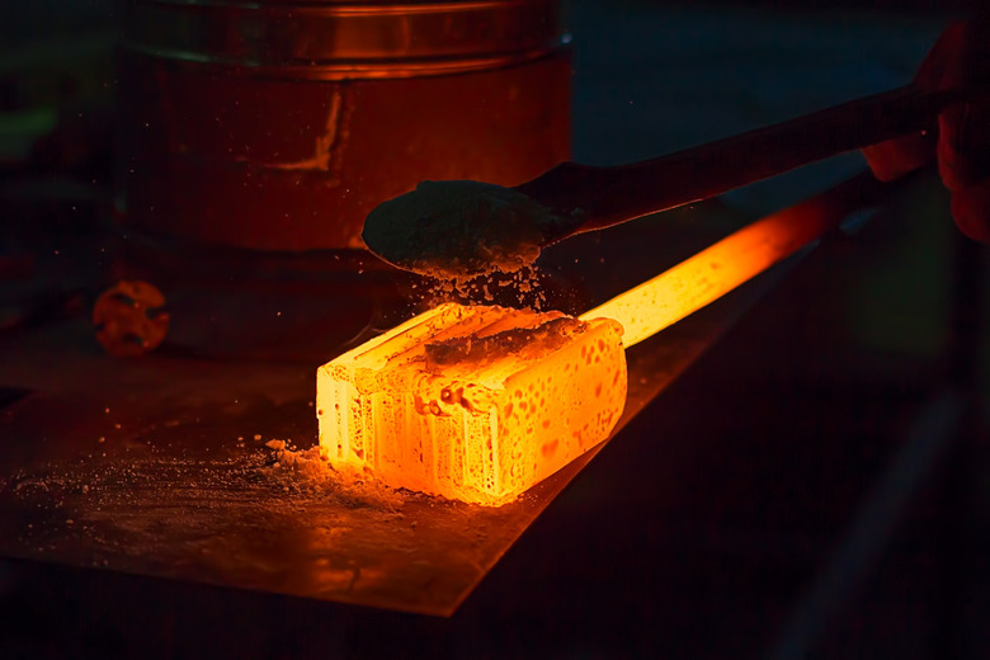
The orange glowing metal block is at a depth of 63.8 centimeters.
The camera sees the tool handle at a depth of 69.3 centimeters.
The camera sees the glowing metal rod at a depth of 79.0 centimeters.
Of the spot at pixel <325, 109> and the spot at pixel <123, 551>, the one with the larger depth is the spot at pixel <325, 109>.
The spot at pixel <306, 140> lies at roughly 75.7 centimeters from the camera.
